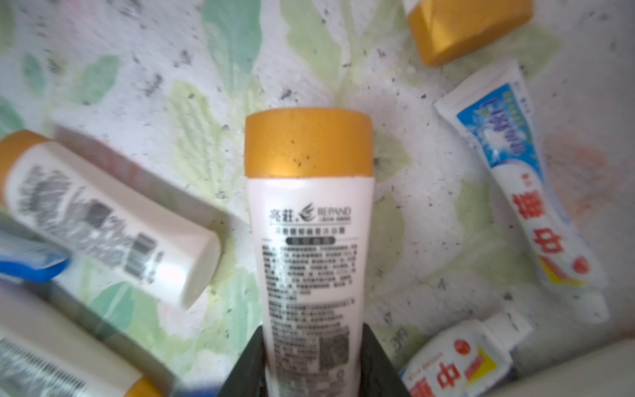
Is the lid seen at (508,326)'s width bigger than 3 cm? No
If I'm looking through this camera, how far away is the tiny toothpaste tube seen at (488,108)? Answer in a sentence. It's about 8.3 cm away.
